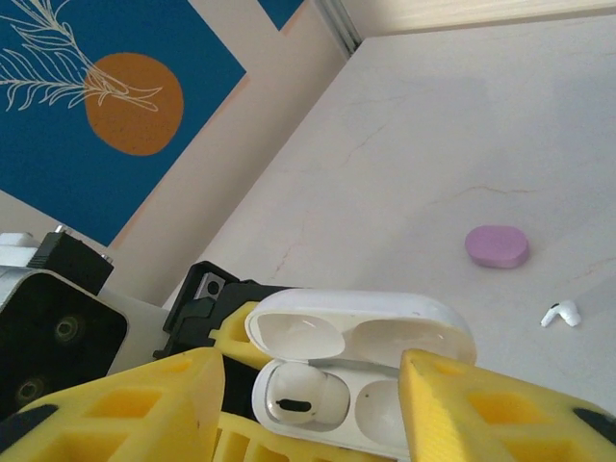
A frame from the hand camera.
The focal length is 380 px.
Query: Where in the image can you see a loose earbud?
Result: (559, 313)
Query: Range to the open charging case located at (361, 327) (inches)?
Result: The camera is 3.6 in from the open charging case located at (361, 327).
